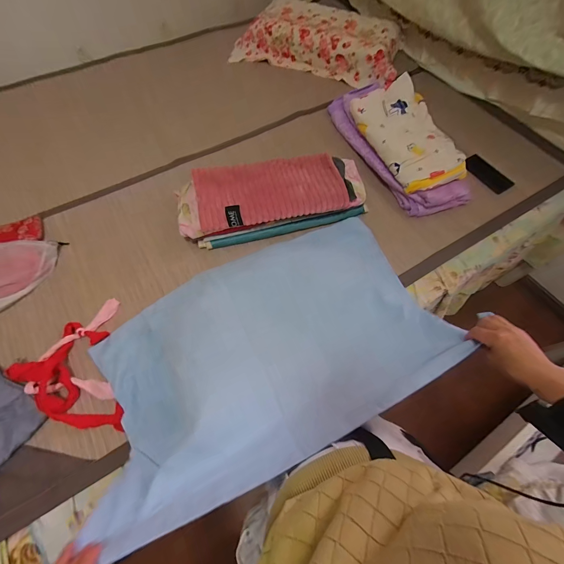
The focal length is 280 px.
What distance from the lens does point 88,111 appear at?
999mm

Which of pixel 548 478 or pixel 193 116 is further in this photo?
pixel 193 116

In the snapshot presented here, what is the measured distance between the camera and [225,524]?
874mm

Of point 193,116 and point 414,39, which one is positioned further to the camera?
point 414,39

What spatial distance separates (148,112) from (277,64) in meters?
0.58

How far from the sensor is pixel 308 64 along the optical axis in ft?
3.77

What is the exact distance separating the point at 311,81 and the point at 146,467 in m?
1.35

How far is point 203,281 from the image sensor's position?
2.323ft

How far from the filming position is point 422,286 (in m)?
0.74

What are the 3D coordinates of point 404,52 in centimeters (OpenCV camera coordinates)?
(51.8, -96.9, 119.5)

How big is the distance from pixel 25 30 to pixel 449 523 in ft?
6.50

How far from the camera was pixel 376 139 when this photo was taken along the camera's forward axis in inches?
34.38

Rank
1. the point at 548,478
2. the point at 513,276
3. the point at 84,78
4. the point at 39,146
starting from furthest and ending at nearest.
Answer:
the point at 513,276, the point at 84,78, the point at 39,146, the point at 548,478

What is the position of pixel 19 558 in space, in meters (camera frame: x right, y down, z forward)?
(-0.474, 0.498, 0.509)

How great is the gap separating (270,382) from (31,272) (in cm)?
68.3

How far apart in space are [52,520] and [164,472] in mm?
294

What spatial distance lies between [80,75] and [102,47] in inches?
12.29

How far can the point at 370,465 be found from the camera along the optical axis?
314mm

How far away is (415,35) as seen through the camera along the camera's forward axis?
3.696ft

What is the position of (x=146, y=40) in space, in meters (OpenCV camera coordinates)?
(-0.627, -1.117, 1.305)

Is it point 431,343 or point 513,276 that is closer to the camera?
point 431,343

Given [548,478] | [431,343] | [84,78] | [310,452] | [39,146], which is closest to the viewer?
[310,452]

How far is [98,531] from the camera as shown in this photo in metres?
0.39
